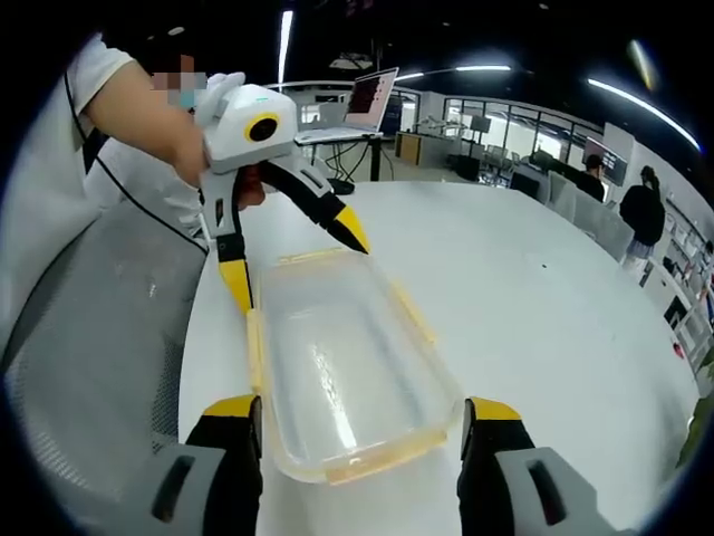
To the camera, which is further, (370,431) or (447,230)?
(447,230)

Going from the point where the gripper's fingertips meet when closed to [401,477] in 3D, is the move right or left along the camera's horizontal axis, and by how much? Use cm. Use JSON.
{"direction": "right", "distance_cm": 2.1}

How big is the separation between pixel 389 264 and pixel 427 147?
4.362m

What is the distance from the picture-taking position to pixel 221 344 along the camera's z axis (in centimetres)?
21.5

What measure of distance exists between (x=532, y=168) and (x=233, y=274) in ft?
14.198

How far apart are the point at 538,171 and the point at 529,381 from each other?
13.494 ft

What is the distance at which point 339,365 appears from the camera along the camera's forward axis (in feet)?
0.681

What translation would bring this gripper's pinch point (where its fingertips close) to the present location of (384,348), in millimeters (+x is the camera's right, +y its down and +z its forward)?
(14, 8, 95)

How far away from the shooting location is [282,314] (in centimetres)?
25.0

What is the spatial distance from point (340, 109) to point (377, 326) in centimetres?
557.4

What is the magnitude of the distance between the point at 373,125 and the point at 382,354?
68.1cm

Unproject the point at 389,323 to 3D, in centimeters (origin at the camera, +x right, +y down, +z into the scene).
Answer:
(3.3, 4.2, 24.7)

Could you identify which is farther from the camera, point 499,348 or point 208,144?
point 499,348

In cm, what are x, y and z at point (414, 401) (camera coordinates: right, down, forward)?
(4.8, 10.1, 18.2)

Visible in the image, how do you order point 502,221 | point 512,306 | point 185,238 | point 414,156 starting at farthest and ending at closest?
point 414,156
point 502,221
point 185,238
point 512,306

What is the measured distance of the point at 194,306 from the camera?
0.830 feet

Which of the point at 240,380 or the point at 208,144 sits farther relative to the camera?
the point at 240,380

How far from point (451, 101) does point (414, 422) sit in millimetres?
6601

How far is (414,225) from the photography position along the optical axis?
0.440 m

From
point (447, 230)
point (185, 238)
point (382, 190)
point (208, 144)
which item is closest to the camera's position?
point (208, 144)

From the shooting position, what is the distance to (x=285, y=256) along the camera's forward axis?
341 millimetres

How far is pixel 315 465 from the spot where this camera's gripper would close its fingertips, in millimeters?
87

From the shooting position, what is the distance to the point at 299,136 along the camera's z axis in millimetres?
631

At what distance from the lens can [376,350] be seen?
0.222 m

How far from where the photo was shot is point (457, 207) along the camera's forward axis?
0.545 metres

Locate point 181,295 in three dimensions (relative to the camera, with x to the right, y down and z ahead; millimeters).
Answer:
(-252, 16, 265)

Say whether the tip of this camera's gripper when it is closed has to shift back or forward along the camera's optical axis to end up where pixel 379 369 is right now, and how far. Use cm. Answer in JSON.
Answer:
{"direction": "forward", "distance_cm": 7.9}
